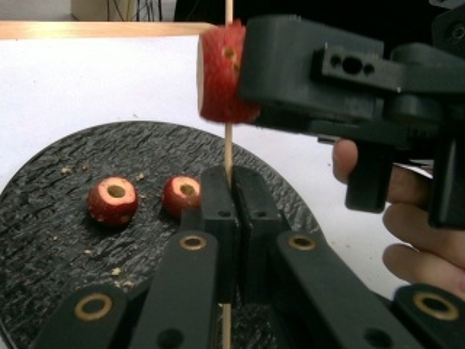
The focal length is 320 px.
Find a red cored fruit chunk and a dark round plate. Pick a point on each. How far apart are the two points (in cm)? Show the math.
Red cored fruit chunk: pixel (114, 198), depth ≈ 18.7 cm
Dark round plate: pixel (51, 253), depth ≈ 16.8 cm
Offset in the image plane ≈ 4.1 cm
Depth offset = 18.7 - 16.8 = 1.9 cm
Straight-line distance = √(offset in the image plane² + depth offset²) = √(4.1² + 1.9²) = 4.5 cm
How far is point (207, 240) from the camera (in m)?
0.072
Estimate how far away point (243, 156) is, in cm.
26.8
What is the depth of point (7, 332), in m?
0.130
